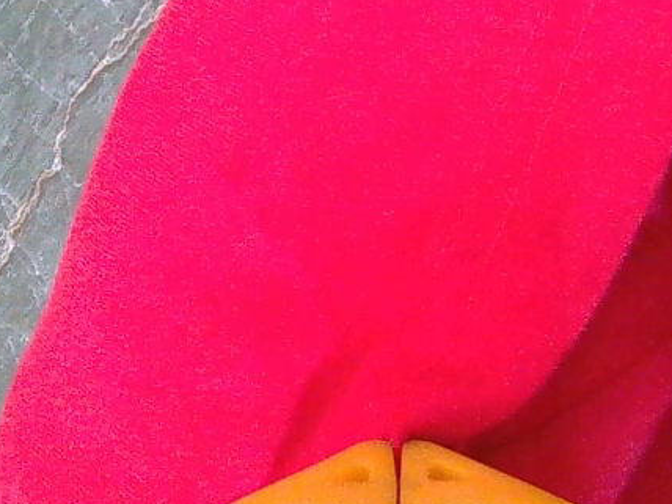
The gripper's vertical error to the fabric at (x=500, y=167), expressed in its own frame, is 1.6 in up.
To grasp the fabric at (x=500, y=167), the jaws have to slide right.
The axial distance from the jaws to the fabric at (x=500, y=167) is 0.8 in.
